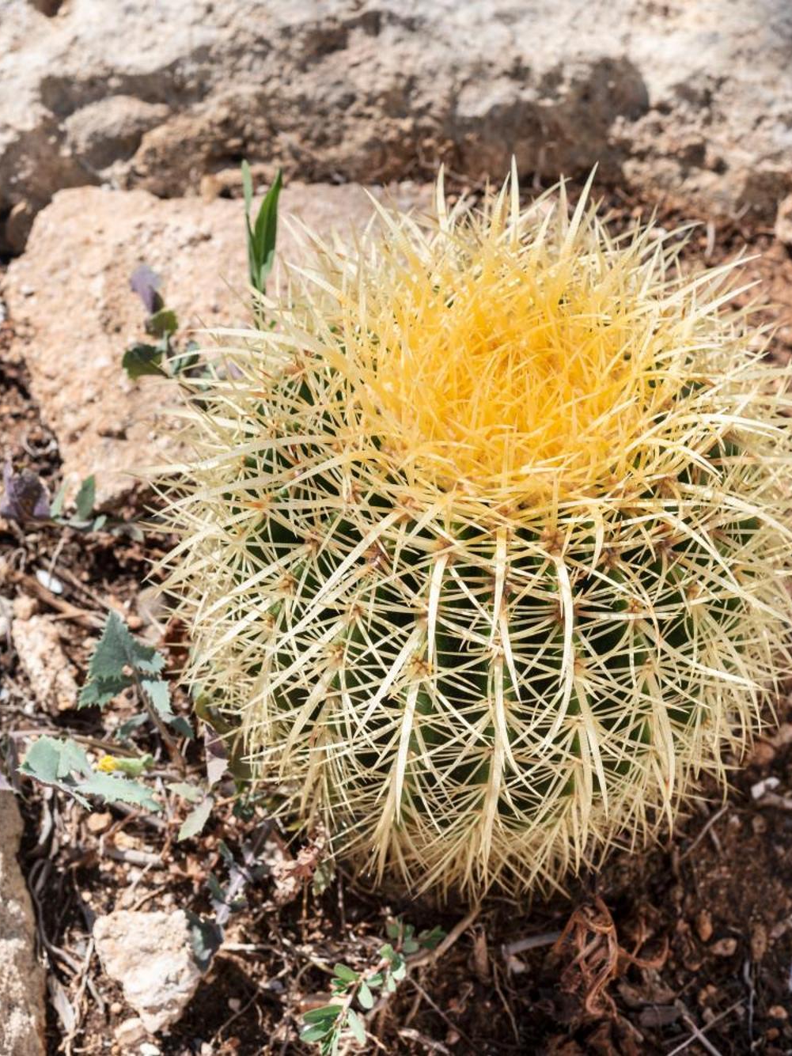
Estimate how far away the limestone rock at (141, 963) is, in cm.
129.9
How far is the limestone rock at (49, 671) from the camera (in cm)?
136.8
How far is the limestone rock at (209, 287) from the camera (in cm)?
143.8
